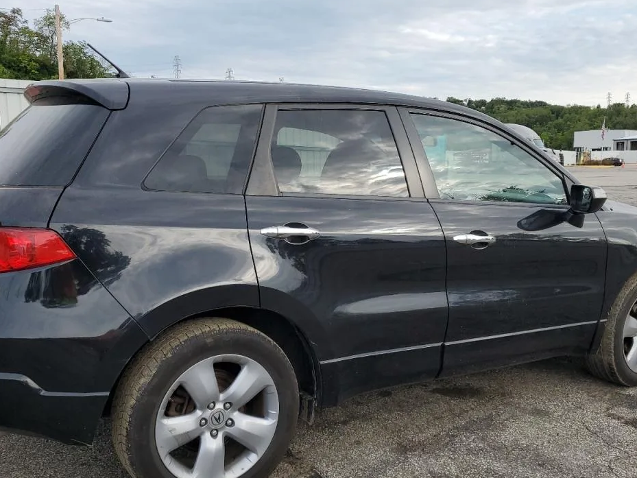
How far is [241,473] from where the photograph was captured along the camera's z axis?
2.55 metres

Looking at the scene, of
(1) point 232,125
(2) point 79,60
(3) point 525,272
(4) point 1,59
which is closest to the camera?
(1) point 232,125

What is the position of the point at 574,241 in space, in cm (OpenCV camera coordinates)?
(136, 2, 351)

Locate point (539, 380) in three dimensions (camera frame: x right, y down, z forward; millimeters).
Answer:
(1370, 882, 4051)

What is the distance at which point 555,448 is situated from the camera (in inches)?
122

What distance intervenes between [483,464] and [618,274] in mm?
1470

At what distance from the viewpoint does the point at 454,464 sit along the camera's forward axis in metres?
2.92

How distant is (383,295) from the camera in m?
2.88

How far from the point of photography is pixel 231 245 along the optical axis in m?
2.51

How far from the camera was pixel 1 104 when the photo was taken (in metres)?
17.6

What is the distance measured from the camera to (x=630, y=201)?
15746mm

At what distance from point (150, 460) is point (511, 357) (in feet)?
6.32

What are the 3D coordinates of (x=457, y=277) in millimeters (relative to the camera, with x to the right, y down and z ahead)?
(655, 182, 3091)

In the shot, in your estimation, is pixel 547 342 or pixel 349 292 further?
pixel 547 342

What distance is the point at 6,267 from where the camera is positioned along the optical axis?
7.32ft

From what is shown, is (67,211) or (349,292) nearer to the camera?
(67,211)

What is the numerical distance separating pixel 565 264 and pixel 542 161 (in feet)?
1.88

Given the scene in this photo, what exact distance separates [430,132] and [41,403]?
6.98 ft

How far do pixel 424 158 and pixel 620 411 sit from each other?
5.90ft

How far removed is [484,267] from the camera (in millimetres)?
3169

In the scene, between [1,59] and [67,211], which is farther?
[1,59]

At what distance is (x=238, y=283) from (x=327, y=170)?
73 centimetres

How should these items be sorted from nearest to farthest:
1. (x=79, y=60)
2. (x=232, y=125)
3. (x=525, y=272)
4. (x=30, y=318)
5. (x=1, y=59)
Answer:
(x=30, y=318) < (x=232, y=125) < (x=525, y=272) < (x=1, y=59) < (x=79, y=60)
